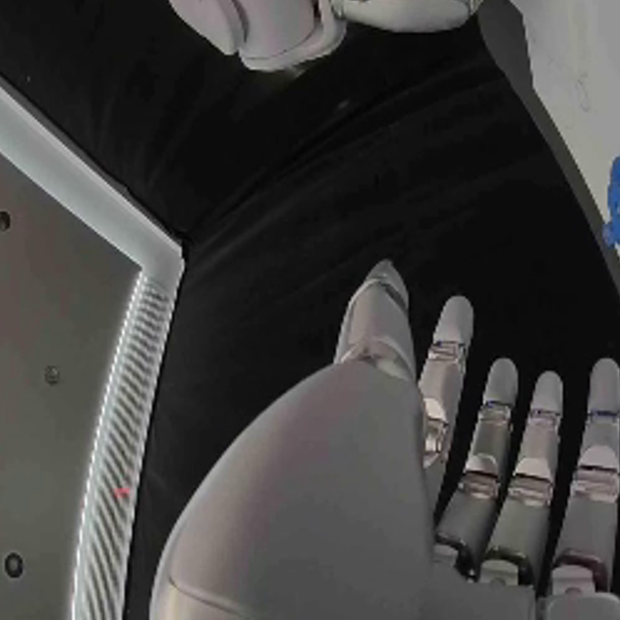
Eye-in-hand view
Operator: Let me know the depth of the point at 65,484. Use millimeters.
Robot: About 1138 mm.
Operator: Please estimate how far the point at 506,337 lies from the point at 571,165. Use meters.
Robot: About 0.367 m.
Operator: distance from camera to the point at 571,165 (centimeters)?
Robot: About 27.8 cm.
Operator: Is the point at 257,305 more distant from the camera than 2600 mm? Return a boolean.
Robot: False
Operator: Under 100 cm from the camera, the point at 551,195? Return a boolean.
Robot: True
